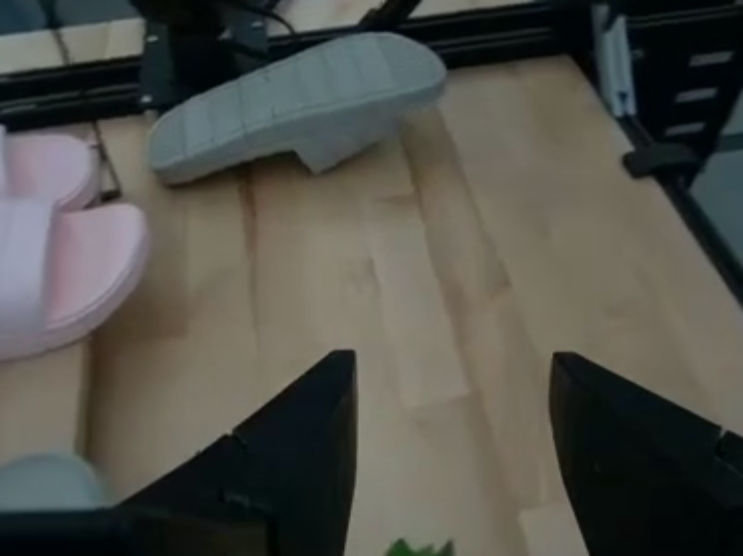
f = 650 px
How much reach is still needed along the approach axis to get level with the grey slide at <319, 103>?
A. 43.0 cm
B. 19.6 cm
A
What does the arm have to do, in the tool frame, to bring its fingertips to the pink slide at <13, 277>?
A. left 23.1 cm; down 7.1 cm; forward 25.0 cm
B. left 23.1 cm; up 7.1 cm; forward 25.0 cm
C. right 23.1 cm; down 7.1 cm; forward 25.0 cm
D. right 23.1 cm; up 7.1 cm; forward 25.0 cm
A
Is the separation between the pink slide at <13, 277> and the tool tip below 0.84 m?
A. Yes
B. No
A
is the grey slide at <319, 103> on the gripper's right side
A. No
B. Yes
A
